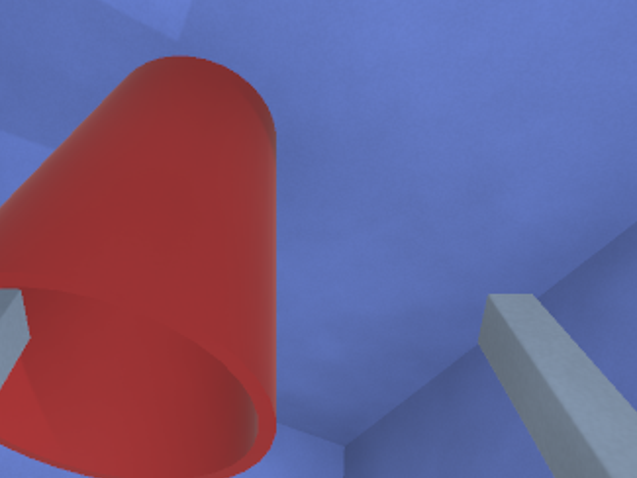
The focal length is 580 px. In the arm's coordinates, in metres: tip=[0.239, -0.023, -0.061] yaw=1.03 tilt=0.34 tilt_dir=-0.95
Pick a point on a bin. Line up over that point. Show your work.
Bin: pixel (414, 59)
Spot straight below the gripper: (262, 265)
Gap right in the image ≈ 0.028 m
Gap up in the image ≈ 0.013 m
Image right, in the arm's axes = (cos(yaw), sin(yaw)) = (cos(1.03), sin(1.03)) = (0.515, 0.857)
Image up, in the arm's axes = (-sin(yaw), cos(yaw)) = (-0.857, 0.515)
Move = gap right × image right + gap up × image up = 0.028 × (0.515, 0.857) + 0.013 × (-0.857, 0.515) = (0.003, 0.031) m
Goal = tip + move = (0.239, -0.023) + (0.003, 0.031) = (0.242, 0.008) m
Length of the move = √(0.003² + 0.031²) = 0.031 m
Already lined up (within 0.02 m)? 0.031 ≥ 0.02, so no
